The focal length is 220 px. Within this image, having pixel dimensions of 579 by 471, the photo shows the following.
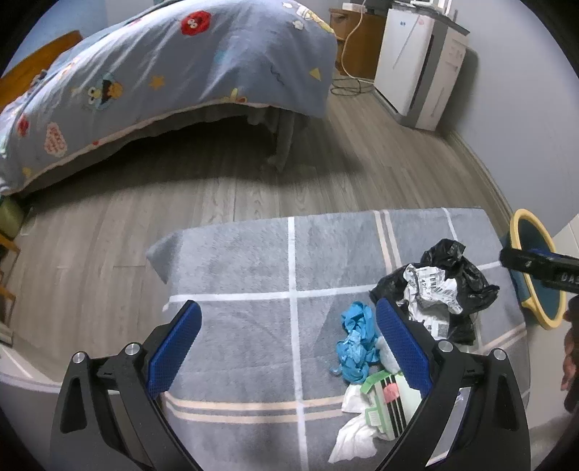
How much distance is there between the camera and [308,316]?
219 millimetres

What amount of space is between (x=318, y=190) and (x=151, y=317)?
1.788 ft

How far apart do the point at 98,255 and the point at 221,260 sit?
0.549 metres

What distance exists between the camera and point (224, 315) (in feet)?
0.708

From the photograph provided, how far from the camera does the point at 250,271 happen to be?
24.1 cm

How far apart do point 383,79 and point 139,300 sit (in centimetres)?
136.1

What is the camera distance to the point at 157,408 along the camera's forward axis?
0.042 meters

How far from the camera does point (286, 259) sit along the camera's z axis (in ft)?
0.818

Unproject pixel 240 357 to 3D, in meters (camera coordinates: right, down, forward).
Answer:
(-0.049, 0.117, 0.195)

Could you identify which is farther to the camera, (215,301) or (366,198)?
(366,198)

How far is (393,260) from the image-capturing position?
0.827 feet

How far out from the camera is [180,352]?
79mm

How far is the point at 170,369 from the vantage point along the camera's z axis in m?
0.069

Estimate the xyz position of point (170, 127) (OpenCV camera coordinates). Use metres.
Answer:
(-0.358, -0.336, 0.538)

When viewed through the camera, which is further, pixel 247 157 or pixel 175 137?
pixel 175 137

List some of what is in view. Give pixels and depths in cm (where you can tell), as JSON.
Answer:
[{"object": "patterned blue cover", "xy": [163, 72], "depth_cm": 37.3}, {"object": "white appliance", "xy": [415, 61]}, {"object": "white tissue", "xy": [353, 440]}, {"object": "blue glove", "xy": [356, 340], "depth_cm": 17.2}]

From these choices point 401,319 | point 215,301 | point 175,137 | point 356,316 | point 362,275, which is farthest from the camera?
point 175,137

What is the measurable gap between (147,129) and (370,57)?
4.468 ft
